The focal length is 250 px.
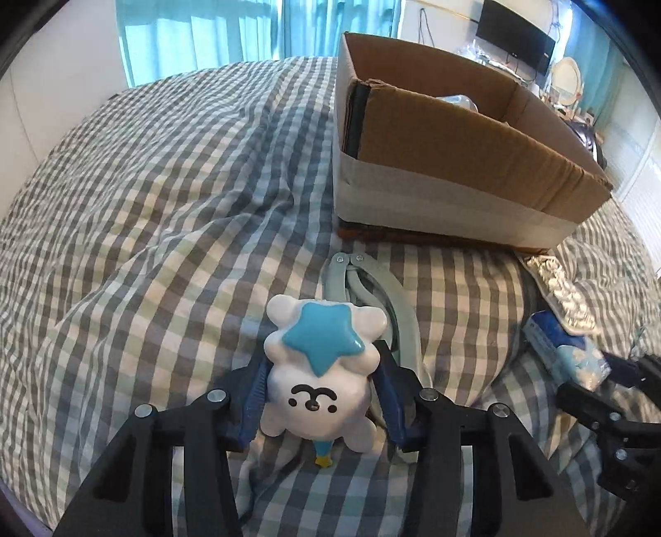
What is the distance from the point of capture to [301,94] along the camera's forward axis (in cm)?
26.5

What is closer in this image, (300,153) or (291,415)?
(291,415)

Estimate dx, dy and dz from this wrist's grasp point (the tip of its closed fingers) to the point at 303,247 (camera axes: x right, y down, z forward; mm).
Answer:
(-11, -58, 34)

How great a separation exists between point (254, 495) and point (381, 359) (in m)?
0.098

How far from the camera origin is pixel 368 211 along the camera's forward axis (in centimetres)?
14.5

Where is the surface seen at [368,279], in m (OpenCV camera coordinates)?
(0.029, -0.002, 0.156)

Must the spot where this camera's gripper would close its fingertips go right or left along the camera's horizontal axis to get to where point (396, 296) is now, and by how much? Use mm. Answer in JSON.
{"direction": "right", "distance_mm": 45}

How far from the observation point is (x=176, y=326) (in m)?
0.112

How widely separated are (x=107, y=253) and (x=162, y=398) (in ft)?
0.388

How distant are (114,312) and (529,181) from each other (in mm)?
250

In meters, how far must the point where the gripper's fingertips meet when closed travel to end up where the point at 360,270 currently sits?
0.057

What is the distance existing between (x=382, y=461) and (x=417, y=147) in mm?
148

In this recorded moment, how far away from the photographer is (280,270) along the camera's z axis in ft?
0.488

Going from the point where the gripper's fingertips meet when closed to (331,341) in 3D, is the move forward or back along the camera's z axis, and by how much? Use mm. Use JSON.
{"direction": "back", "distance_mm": 38}

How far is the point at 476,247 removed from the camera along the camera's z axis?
0.549 ft

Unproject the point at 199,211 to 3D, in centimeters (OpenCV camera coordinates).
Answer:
(-8.3, -4.9, 15.6)

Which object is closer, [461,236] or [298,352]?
[298,352]

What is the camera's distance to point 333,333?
3.66 inches

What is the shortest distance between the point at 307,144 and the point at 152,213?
0.151m

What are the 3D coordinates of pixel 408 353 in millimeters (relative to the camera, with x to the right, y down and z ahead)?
(48, 38, 129)

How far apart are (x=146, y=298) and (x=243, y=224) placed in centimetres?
7.9

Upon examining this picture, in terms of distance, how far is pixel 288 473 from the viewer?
0.099 meters

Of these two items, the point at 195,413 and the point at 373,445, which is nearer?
the point at 195,413

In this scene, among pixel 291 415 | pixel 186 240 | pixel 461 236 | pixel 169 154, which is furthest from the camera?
pixel 169 154

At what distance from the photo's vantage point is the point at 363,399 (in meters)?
0.091

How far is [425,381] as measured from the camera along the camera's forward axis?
0.125 meters

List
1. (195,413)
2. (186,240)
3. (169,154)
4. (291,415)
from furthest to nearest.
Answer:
(169,154), (186,240), (291,415), (195,413)
